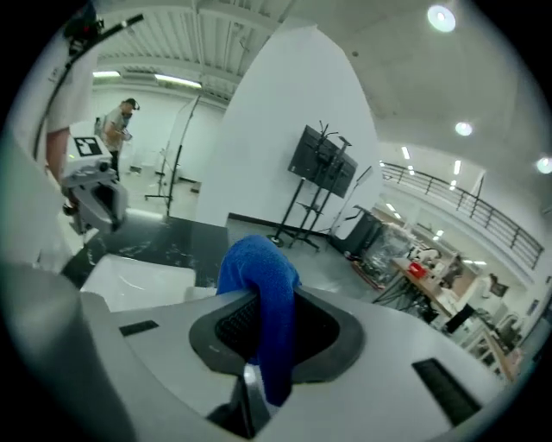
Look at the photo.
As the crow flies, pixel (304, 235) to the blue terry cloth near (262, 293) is 2.45 meters.
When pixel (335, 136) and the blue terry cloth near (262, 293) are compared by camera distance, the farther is pixel (335, 136).
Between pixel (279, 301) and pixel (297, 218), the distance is 2.38 meters.
